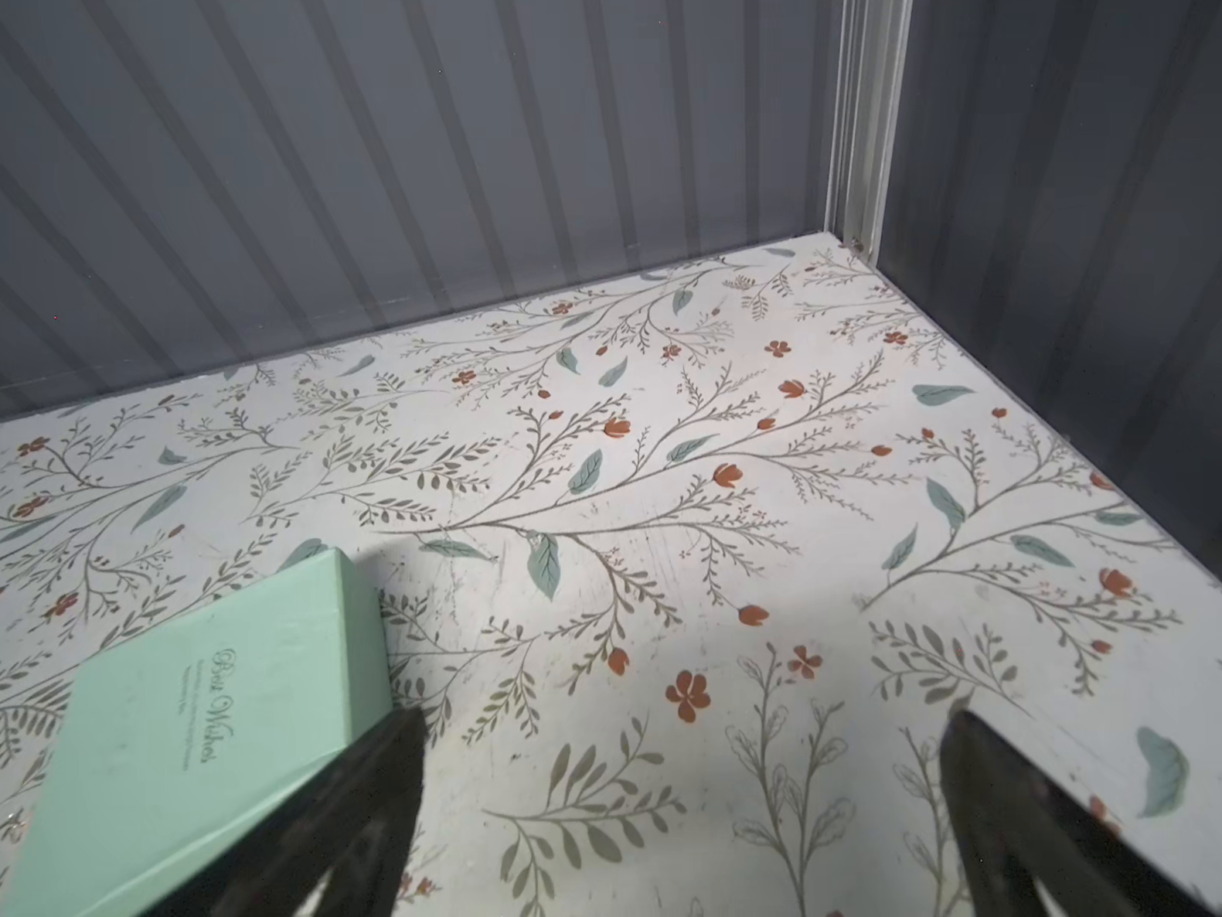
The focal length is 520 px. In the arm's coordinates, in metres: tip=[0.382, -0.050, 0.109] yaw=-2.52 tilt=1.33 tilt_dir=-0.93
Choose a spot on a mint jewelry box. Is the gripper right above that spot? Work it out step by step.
Mint jewelry box: at (216, 709)
Where the gripper would land: (717, 884)
Gap right in the picture ~ -0.168 m
Gap up in the picture ~ 0.040 m
Picture right, in the arm's axes = (cos(yaw), sin(yaw)) = (cos(-2.52), sin(-2.52)) = (-0.813, -0.582)
Picture up, in the arm's axes = (-sin(yaw), cos(yaw)) = (0.582, -0.813)
Move = gap right * picture right + gap up * picture up = -0.168 * (-0.813, -0.582) + 0.040 * (0.582, -0.813) = (0.160, 0.065) m
Target = tip + move = (0.382, -0.050) + (0.160, 0.065) = (0.542, 0.015) m
Length of the move = sqrt(0.160**2 + 0.065**2) = 0.173 m
Lined up (within 0.02 m)? 0.173 >= 0.02, so no
